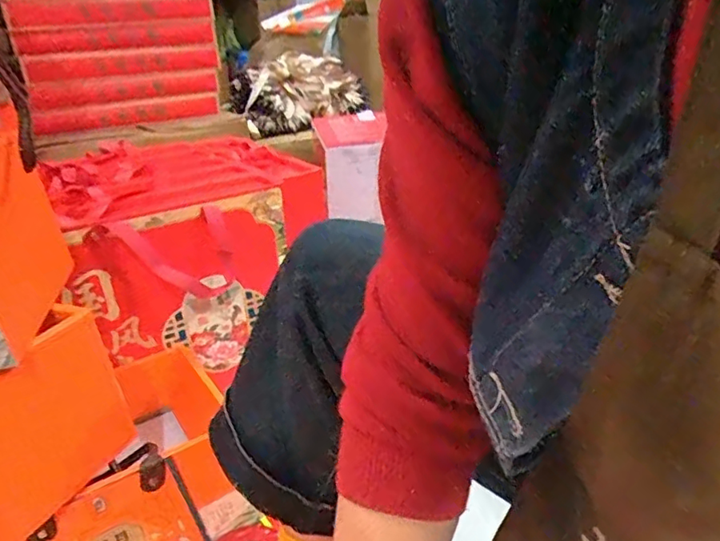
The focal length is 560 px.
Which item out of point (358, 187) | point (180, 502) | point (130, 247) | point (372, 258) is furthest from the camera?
point (358, 187)

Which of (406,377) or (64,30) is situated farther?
(64,30)

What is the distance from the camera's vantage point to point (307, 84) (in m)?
1.552

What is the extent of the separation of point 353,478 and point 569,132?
0.231 meters

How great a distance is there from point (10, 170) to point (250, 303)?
0.410 meters

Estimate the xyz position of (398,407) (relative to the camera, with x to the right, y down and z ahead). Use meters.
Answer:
(0.022, 0.079, 0.320)

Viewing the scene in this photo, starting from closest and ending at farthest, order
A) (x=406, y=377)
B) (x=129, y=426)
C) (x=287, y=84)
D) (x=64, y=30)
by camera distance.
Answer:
(x=406, y=377) < (x=129, y=426) < (x=64, y=30) < (x=287, y=84)

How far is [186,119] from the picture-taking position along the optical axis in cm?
130.9

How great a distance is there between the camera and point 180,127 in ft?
4.161

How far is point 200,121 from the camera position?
1341 millimetres

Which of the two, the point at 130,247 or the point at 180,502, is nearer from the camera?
the point at 180,502

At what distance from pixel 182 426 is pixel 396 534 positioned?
0.726 m

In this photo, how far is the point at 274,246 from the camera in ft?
3.131

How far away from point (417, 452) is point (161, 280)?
2.089ft

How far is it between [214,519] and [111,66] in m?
1.019

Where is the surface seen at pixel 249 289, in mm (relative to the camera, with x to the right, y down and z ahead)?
(-190, 32, 955)

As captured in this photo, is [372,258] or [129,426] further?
[129,426]

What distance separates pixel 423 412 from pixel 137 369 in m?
0.699

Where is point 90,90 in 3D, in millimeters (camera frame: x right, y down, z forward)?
(-631, -421, 1298)

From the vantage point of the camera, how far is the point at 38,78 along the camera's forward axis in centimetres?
112.7

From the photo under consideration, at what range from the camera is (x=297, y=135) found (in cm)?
148.7

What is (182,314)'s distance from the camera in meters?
0.904

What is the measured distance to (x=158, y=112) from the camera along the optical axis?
4.245ft
